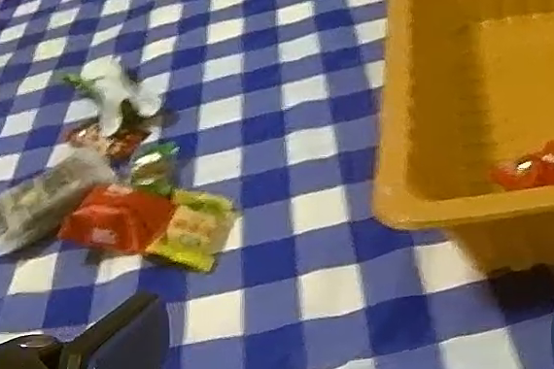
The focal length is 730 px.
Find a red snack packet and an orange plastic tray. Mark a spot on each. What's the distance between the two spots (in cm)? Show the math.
Red snack packet: pixel (117, 218), depth ≈ 35.3 cm
Orange plastic tray: pixel (543, 25), depth ≈ 45.8 cm
Difference across the image ≈ 26.7 cm
Depth difference = 45.8 − 35.3 = 10.5 cm
Distance = √(difference across the image² + depth difference²) = √(26.7² + 10.5²) = 28.7 cm
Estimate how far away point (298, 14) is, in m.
0.539
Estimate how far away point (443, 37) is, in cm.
42.8
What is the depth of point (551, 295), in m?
0.289
